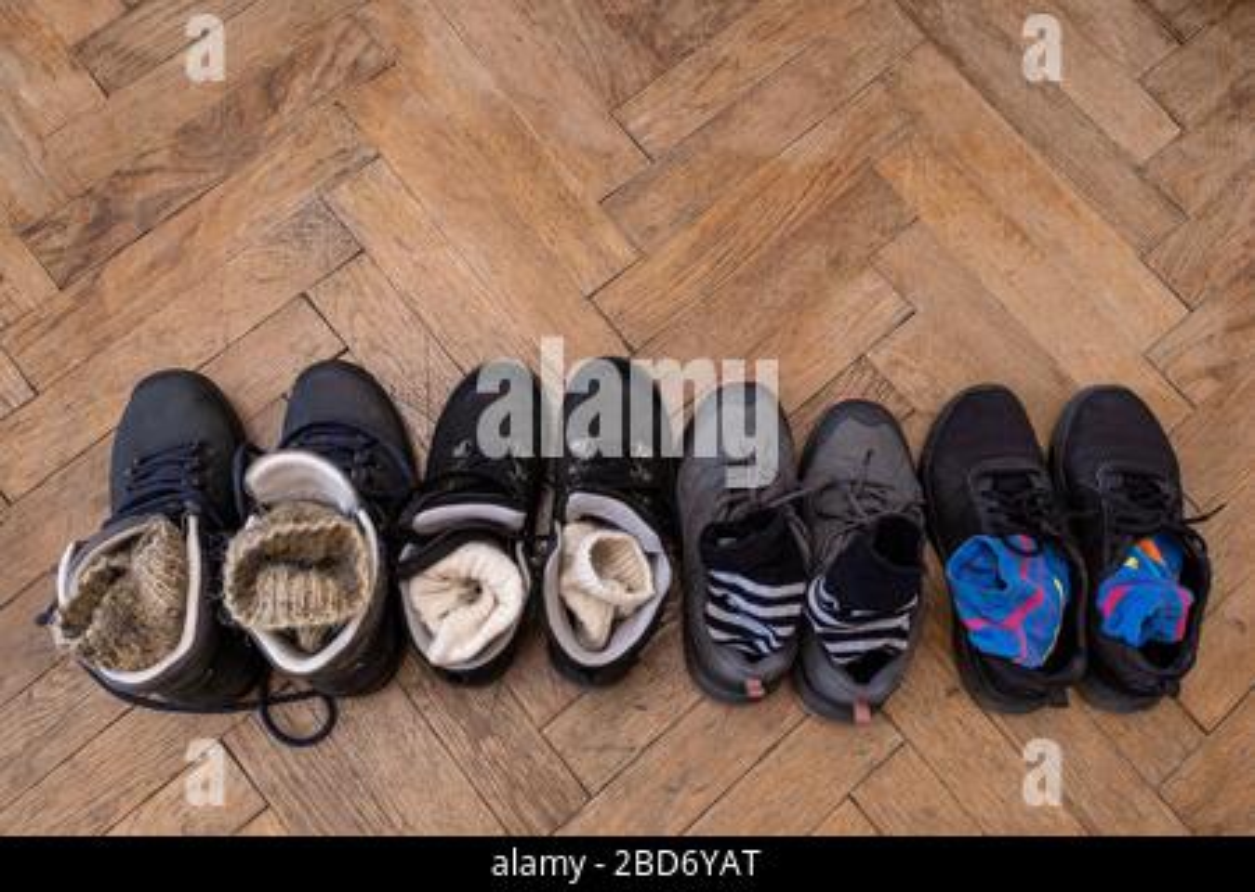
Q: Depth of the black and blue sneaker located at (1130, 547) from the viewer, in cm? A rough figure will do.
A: The depth is 141 cm.
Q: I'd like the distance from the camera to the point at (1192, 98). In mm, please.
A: Approximately 1576 mm.
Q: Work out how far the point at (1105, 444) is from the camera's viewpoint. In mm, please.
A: Close to 1460 mm.
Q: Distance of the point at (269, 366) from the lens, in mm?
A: 1492 mm or so.
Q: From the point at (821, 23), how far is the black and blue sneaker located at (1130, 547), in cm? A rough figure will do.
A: About 58 cm.
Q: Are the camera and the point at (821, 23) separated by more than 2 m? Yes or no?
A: no
